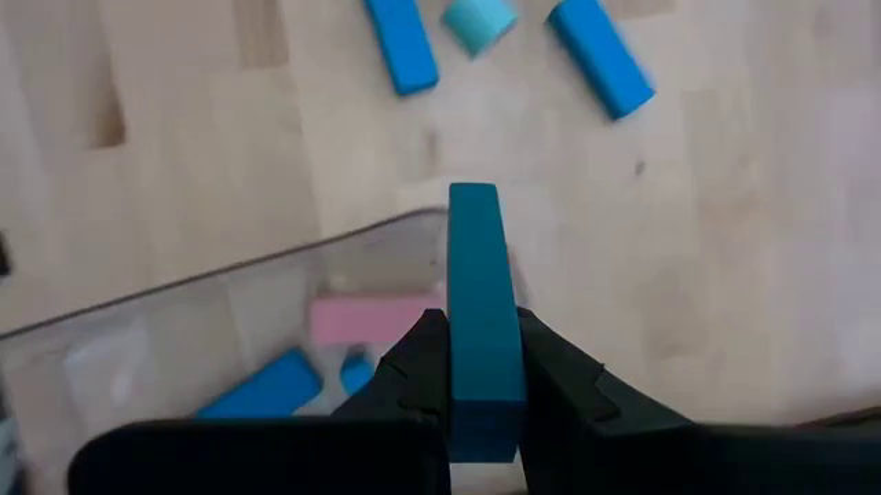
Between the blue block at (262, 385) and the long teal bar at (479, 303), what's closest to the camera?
long teal bar
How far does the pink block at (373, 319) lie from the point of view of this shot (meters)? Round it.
0.25
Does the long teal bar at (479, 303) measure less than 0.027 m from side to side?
Yes.
